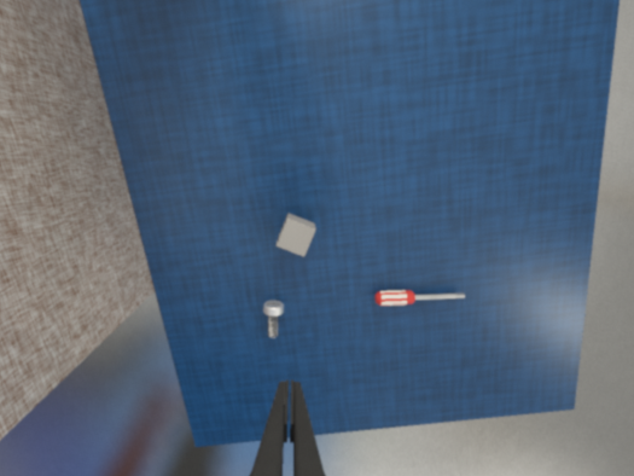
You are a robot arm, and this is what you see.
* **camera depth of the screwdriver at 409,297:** 0.38 m.
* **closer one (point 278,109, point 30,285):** Point 278,109.
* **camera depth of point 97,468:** 1.37 m.
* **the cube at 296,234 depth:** 0.33 m.
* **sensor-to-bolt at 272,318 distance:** 0.37 m.
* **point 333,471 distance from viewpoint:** 1.44 m.
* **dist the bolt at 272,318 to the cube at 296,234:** 0.11 m.
